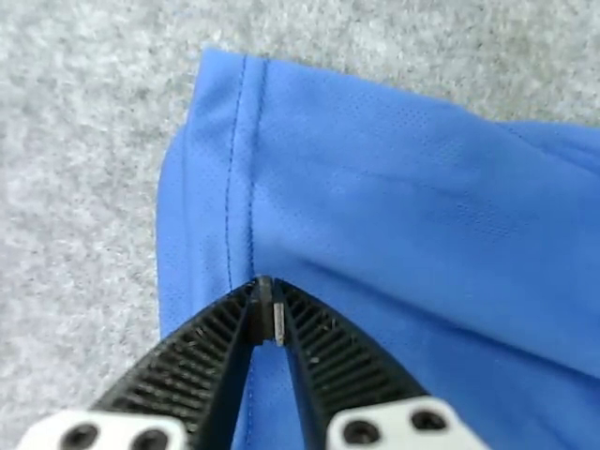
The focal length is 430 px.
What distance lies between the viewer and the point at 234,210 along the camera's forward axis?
5.15 inches

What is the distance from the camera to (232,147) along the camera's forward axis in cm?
13.0

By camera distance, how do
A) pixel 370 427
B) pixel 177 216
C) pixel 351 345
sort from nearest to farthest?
pixel 370 427, pixel 351 345, pixel 177 216

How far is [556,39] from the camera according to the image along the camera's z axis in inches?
5.65

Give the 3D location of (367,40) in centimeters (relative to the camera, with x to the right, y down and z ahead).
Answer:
(2.5, -5.8, 14.0)

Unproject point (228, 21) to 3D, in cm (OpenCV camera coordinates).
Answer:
(-2.0, -6.3, 13.7)

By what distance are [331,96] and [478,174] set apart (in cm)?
5.3

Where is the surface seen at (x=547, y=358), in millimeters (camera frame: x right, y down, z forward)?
(83, 45, 138)

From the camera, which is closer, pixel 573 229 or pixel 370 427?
pixel 370 427

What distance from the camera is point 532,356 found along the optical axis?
0.141m

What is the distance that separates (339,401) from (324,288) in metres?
0.058

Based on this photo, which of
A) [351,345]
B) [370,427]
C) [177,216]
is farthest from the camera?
[177,216]

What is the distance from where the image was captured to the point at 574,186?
0.136 meters

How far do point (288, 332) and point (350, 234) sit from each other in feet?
0.134

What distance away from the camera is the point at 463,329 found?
140 mm

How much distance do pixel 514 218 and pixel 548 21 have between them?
68 mm

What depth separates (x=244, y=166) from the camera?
0.131 metres

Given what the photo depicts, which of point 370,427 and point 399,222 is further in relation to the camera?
point 399,222

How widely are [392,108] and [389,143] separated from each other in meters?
0.011

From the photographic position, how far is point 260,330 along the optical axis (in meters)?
0.118

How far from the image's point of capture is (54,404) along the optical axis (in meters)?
0.138

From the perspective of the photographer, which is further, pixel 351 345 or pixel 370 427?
pixel 351 345
